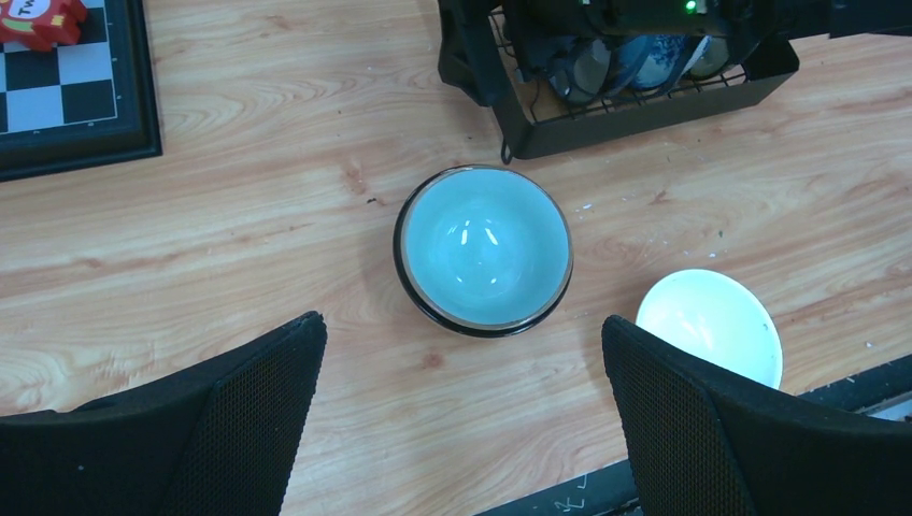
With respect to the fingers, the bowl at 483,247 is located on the right.
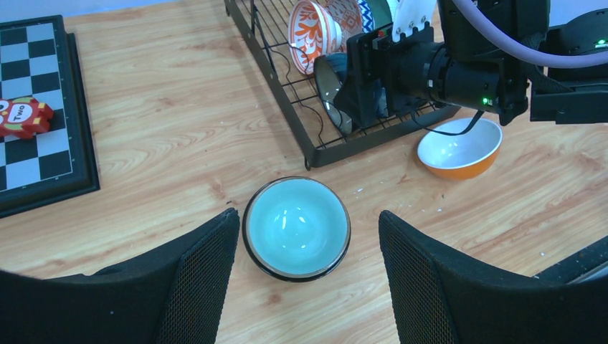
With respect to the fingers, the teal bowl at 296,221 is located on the left.
